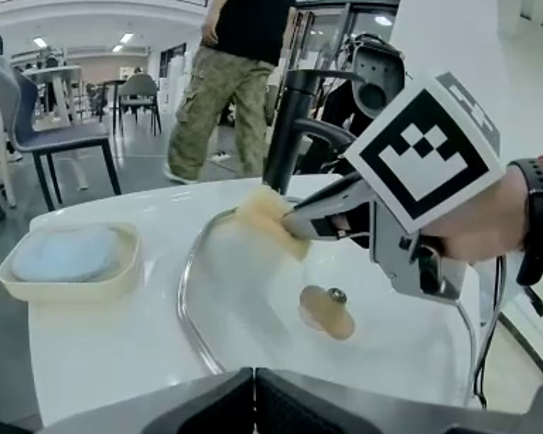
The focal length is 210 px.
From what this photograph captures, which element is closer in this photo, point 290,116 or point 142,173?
point 290,116

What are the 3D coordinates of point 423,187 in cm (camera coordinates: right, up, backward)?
(8.2, 1.9, -10.7)

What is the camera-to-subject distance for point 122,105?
226.6cm

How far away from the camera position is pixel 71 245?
121 mm

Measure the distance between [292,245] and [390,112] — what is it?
158 millimetres

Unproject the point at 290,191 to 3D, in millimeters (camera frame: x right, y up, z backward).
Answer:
(33, 44, -376)

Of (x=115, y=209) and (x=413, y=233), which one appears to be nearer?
(x=413, y=233)

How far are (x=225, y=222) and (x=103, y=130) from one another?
101.3cm

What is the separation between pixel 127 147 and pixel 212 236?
7.737 ft

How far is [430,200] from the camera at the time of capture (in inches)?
4.17

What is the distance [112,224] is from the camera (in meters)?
0.156

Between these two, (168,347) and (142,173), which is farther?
(142,173)

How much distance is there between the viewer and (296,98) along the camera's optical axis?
258mm

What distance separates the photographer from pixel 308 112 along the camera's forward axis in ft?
0.878

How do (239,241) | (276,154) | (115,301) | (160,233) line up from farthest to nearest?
(276,154)
(239,241)
(160,233)
(115,301)

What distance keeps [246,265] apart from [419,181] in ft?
0.568

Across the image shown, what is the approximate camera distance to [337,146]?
0.766ft

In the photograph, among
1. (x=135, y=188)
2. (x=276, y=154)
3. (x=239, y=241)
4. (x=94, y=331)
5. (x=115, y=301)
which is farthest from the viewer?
(x=135, y=188)

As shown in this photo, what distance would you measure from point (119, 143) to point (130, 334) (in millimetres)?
2628

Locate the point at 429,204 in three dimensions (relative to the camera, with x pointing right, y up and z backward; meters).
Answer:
(0.086, 0.011, -0.107)

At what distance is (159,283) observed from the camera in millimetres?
142

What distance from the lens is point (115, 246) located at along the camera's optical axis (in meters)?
0.136

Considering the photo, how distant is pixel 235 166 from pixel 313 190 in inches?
69.00
